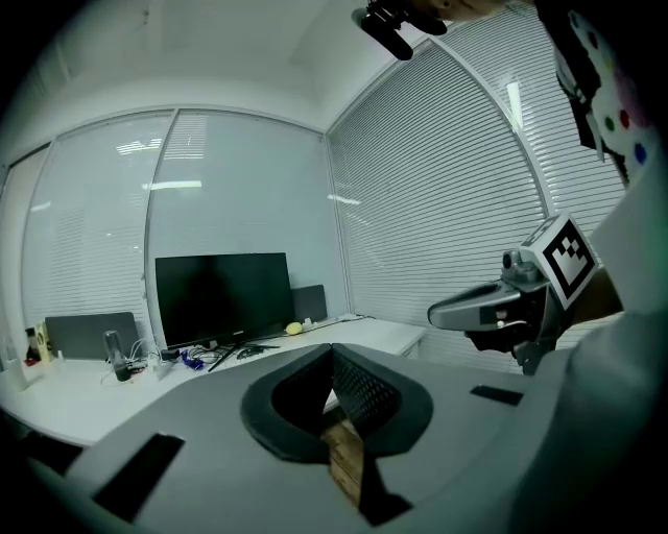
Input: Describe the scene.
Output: A wide-angle view shows a white-walled room with glass panels and blinds. A white desk along the wall holds a dark screen, cables and small items. At the right, a person seems to be holding a gripper-like device with a black-and-white marker cube on it.
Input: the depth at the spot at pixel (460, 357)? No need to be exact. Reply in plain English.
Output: It's roughly 553 millimeters from the lens.
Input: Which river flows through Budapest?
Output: The Danube flows through Budapest.
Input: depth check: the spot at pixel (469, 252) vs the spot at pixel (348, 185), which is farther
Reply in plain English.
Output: The spot at pixel (348, 185).
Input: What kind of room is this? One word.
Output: Office
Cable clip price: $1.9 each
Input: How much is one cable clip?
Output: $1.9
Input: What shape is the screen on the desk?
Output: Rectangular
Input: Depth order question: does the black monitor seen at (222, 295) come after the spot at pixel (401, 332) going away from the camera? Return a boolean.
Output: False
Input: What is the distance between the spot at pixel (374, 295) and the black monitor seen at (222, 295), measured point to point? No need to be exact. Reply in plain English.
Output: Just about 833 millimeters.
